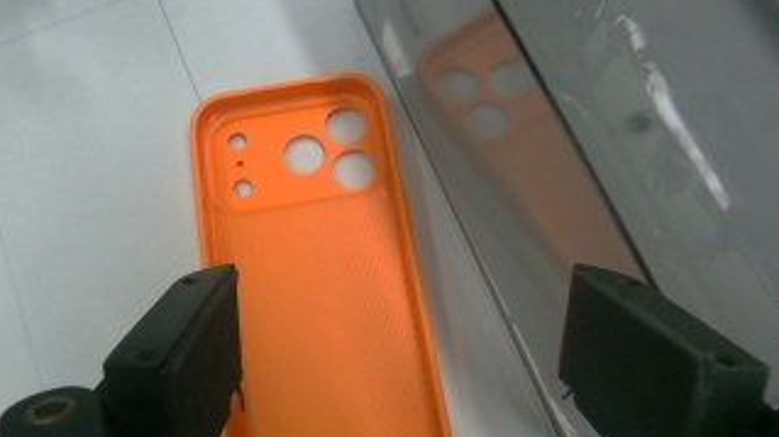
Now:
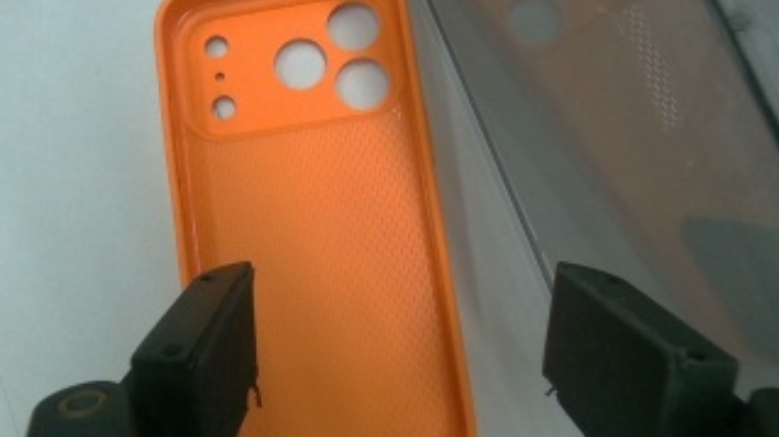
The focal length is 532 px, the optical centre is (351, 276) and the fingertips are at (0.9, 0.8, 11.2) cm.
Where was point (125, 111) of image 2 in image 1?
[162, 192]
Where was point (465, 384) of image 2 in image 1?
[441, 407]
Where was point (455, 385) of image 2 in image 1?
[434, 409]
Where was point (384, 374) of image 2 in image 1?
[374, 401]
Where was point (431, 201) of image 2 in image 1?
[410, 260]
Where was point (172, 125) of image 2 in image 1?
[201, 201]
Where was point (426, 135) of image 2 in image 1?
[404, 208]
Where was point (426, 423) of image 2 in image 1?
out of view
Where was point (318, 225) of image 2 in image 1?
[318, 281]
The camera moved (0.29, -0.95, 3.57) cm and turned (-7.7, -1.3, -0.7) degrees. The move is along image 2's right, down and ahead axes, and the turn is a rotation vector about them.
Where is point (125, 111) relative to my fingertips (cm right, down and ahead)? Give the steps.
Same point in image 1: (162, 192)
Lens distortion: small
With the camera's turn undone = (162, 192) rotated by (7.7, 1.3, 0.7) degrees = (171, 115)
Shift in x = 171 - 125 = 46 px
Pixels from centre = 171 - 351 = -180 px
Depth = (focal length · move right - pixels from centre · move ahead) / shift = (532 · 0.29 - (-180) · 3.57) / 46 = (154.28 - (-642.6)) / 46 = 796.88 / 46 = 17.3 cm
Right of the camera = (x - centre x) · depth / focal length = (125 - 351) · 17.3 / 532 = -7.3 cm
Down from the camera = (y - centre y) · depth / focal length = (111 - 276) · 17.3 / 532 = -5.4 cm
Offset = (right, down, depth) - fingertips = (-7.3, -5.4, 17.3) - (0.9, 0.8, 11.2) = (-8.2, -6.2, 6.1) cm
Is that point where the fingertips would close? no
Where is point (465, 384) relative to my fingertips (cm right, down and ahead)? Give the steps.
Same point in image 1: (441, 407)
Lens distortion: small
With the camera's turn undone = (441, 407) rotated by (7.7, 1.3, 0.7) degrees = (450, 335)
Shift in y = 335 - 384 = -49 px
Pixels from centre = 335 - 276 = 59 px
Depth = (focal length · move down - pixels from centre · move ahead) / shift = (532 · (-0.95) - 59 · 3.57) / (-49) = (-505.4 - 210.63) / (-49) = -716.03 / (-49) = 14.6 cm
Right of the camera = (x - centre x) · depth / focal length = (465 - 351) · 14.6 / 532 = 3.1 cm
Down from the camera = (y - centre y) · depth / focal length = (384 - 276) · 14.6 / 532 = 3.0 cm
Offset = (right, down, depth) - fingertips = (3.1, 3.0, 14.6) - (0.9, 0.8, 11.2) = (2.2, 2.2, 3.4) cm
Is that point where the fingertips would close? no
